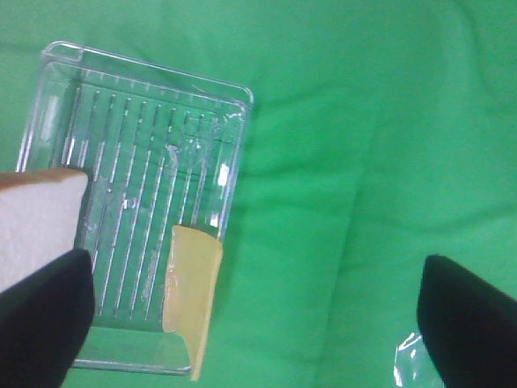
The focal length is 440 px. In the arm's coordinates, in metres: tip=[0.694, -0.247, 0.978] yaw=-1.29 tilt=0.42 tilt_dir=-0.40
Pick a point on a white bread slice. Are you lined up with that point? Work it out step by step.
White bread slice: at (28, 210)
Where the gripper would land: (175, 199)
Offset right in the image ≈ -0.084 m
Offset up in the image ≈ 0.004 m
Image right, in the arm's axes = (cos(yaw), sin(yaw)) = (cos(-1.29), sin(-1.29)) = (0.277, -0.961)
Image up, in the arm's axes = (-sin(yaw), cos(yaw)) = (0.961, 0.277)
Move = offset right × image right + offset up × image up = -0.084 × (0.277, -0.961) + 0.004 × (0.961, 0.277) = (-0.019, 0.082) m
Target = tip + move = (0.694, -0.247) + (-0.019, 0.082) = (0.675, -0.165) m
Length of the move = √((-0.019)² + 0.082²) = 0.084 m
Lined up (within 0.02 m)? 0.084 ≥ 0.02, so no
